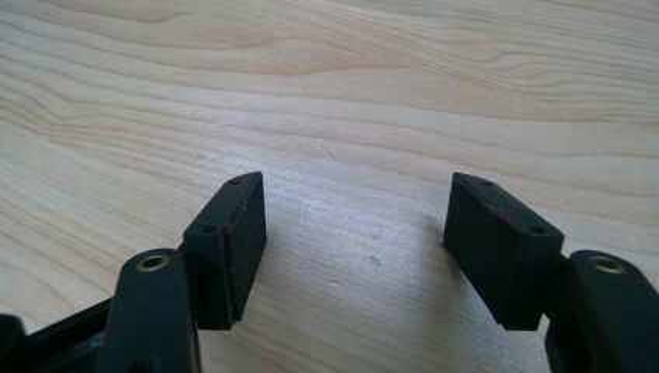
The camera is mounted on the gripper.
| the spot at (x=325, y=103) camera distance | 13.2 cm. |
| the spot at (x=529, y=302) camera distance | 6.5 cm. |
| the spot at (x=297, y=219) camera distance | 10.8 cm. |
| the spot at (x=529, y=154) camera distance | 12.1 cm. |
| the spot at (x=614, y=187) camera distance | 11.4 cm. |
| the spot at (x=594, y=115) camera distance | 13.0 cm. |
